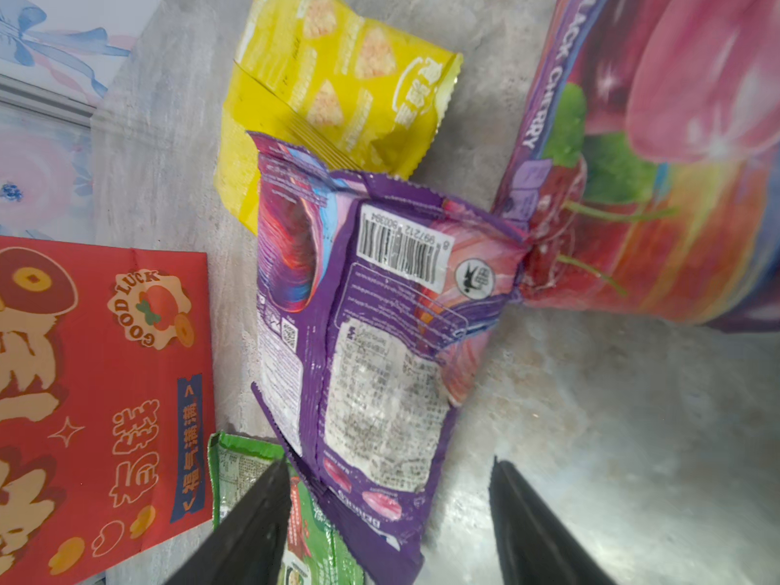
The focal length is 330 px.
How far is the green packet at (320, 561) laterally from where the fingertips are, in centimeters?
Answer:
Left: 4.0 centimeters
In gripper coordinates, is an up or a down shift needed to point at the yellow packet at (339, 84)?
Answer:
Up
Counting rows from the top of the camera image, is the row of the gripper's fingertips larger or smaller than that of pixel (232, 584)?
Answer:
Smaller
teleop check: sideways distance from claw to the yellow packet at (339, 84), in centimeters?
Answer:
Left: 2.1 centimeters
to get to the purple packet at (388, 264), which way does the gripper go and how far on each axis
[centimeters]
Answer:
Right: 0.0 centimeters; up: 4.4 centimeters; forward: 4.6 centimeters
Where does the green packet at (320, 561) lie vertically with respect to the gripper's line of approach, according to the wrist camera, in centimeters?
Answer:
Down: 12.9 centimeters
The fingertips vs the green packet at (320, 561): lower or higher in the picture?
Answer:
Higher
